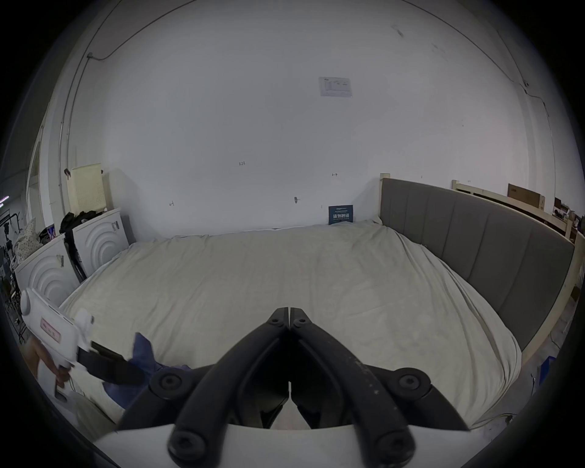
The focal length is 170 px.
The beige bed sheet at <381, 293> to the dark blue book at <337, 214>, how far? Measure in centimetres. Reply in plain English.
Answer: It comes to 79.3 cm.
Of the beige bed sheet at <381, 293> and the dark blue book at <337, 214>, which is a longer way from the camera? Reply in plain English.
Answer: The dark blue book is further.
